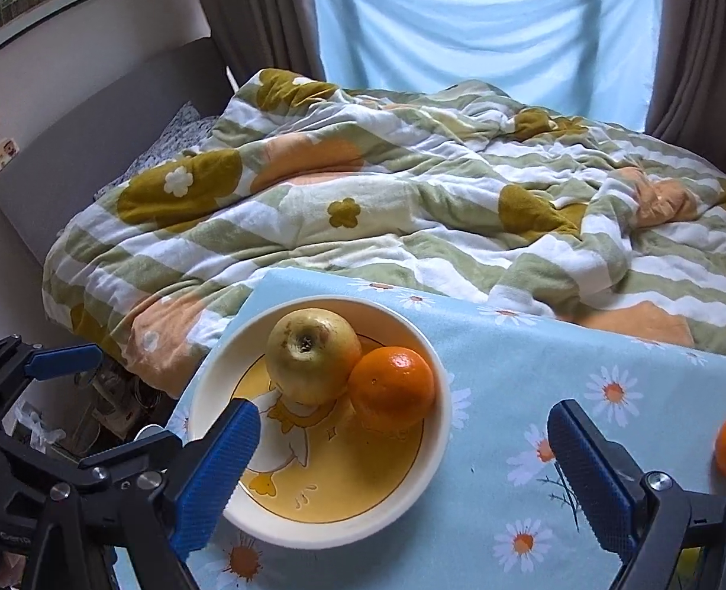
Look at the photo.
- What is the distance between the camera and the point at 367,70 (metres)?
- 1.309 metres, roughly.
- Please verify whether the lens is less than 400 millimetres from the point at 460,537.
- Yes.
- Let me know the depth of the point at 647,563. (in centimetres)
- About 3.7 centimetres from the camera.
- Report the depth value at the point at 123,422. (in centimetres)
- The depth is 97.6 centimetres.
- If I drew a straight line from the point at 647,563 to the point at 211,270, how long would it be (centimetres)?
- My estimate is 76.5 centimetres.
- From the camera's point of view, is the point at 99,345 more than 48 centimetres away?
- Yes.
